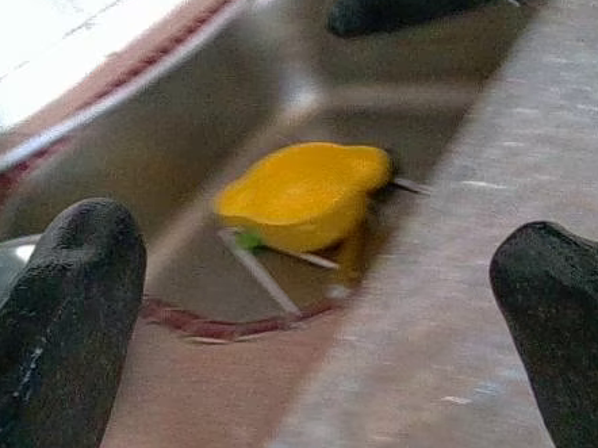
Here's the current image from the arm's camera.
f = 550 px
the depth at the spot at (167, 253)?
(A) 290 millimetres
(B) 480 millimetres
(B) 480 millimetres
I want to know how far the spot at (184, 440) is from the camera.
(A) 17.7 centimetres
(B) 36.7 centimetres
(A) 17.7 centimetres
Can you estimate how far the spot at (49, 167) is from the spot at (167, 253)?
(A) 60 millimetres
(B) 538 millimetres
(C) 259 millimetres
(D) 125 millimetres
(D) 125 millimetres
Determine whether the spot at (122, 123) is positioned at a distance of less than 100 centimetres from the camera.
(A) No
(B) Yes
(B) Yes
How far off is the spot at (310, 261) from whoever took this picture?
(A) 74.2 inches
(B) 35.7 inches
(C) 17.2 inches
(C) 17.2 inches
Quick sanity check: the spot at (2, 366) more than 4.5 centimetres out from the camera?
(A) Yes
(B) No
(A) Yes
